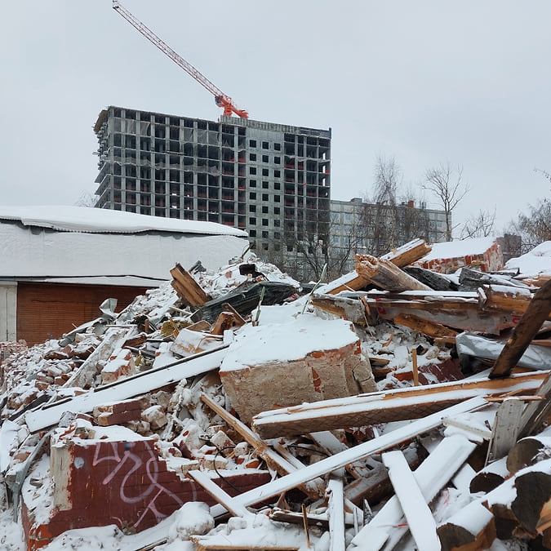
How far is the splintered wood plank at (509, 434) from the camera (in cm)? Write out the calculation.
Edge pixels: (514, 396), (498, 459)
Actual size ~ 35.4 cm
Size in pixels = sqrt((514 - 498)**2 + (459 - 396)**2) = 65 px
Focal length ~ 540 px
Depth = focal length * actual size / size in pixels = 540 * 35.4 / 65 = 294.1 cm
